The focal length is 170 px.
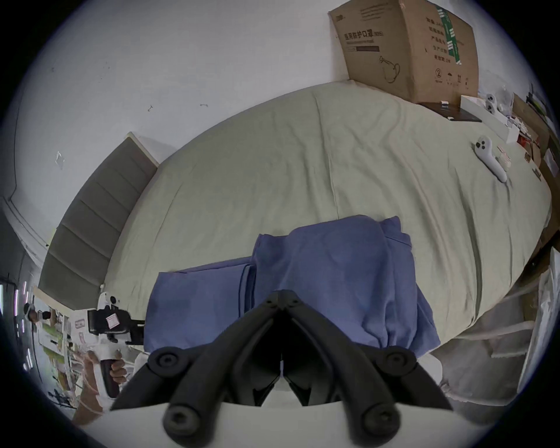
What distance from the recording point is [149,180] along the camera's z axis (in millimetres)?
905

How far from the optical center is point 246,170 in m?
0.391

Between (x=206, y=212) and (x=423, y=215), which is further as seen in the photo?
(x=206, y=212)

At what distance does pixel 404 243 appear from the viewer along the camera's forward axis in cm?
15.7

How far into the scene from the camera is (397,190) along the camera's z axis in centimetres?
21.5

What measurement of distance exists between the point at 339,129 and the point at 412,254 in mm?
344

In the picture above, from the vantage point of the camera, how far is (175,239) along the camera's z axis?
350 millimetres

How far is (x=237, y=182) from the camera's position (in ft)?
1.231

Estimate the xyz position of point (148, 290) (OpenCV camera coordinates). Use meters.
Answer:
(-0.313, 0.157, 0.292)

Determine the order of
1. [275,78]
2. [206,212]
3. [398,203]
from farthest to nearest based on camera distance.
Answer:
1. [275,78]
2. [206,212]
3. [398,203]

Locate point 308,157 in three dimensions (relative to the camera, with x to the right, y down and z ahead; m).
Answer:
(0.061, -0.145, 0.334)

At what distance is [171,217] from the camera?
1.363 ft

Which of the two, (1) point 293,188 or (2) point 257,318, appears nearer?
(2) point 257,318

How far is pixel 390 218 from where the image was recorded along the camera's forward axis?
0.190 m

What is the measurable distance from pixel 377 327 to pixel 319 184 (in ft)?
0.757

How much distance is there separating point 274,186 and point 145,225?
1.683 ft

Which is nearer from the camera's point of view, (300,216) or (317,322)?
(317,322)

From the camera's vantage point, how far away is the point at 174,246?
0.335 meters

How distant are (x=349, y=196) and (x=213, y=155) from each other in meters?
0.516

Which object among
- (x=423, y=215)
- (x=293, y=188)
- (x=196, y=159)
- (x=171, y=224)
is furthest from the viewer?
(x=196, y=159)

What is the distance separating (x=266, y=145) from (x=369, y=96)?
47.7cm

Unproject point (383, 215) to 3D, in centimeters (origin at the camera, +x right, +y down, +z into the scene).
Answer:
(14.6, -1.2, 20.4)

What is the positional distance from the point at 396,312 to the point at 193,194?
19.96 inches
